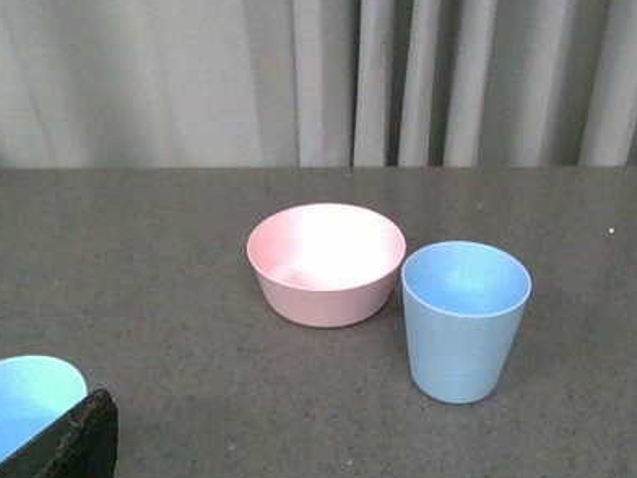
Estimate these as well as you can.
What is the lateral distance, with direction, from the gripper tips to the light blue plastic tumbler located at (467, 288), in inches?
3.2 in to the right, roughly.

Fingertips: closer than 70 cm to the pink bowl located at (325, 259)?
Yes.

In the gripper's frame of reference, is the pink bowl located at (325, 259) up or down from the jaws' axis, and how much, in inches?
It's 7.9 in down.

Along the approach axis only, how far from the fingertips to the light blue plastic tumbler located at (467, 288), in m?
Approximately 0.286 m.

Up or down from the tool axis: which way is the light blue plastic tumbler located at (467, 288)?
Move the gripper down.

